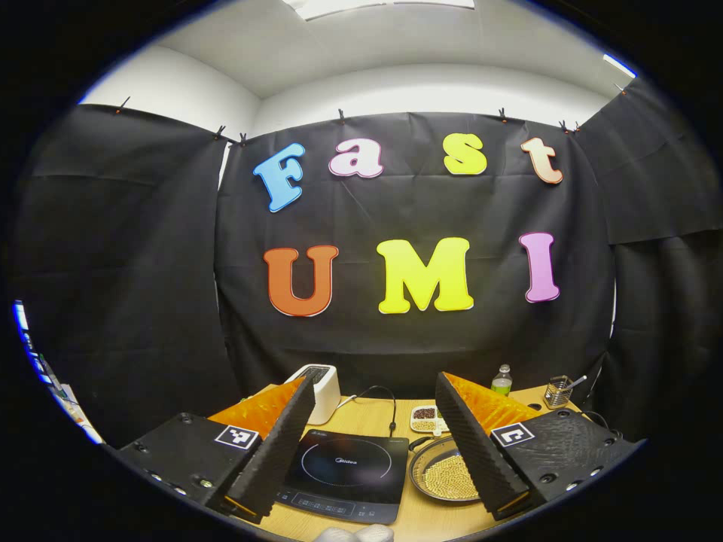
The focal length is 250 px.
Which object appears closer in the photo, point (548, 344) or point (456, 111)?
point (548, 344)

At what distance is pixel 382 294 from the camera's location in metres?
0.827

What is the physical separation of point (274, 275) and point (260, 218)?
0.289 metres

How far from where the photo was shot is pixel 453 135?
0.803 m

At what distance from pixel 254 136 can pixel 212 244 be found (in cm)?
74.7

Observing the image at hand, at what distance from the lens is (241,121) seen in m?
1.239

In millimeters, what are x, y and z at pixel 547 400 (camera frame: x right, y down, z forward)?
(558, 453, 464)

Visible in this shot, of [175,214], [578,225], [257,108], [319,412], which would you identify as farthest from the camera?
[257,108]

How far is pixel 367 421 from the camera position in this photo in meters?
0.581

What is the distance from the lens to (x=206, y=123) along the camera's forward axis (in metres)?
0.966

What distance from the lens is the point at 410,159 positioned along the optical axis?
844 millimetres

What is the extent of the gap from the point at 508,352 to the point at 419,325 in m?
0.364

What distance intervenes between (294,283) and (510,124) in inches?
48.69

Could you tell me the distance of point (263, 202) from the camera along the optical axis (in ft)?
3.120

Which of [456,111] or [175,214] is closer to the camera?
[175,214]

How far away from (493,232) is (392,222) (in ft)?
1.236

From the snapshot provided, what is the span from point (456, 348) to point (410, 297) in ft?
0.864

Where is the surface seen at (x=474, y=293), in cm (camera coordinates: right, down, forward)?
(38.7, 8.7, 76.4)

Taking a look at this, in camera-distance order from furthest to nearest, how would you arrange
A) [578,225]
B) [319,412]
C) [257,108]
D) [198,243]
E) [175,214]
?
1. [257,108]
2. [198,243]
3. [175,214]
4. [578,225]
5. [319,412]

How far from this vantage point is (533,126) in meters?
0.694

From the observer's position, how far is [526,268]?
2.348ft

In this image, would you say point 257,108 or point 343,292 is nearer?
point 343,292

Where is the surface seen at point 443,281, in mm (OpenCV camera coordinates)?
(280, 39, 794)
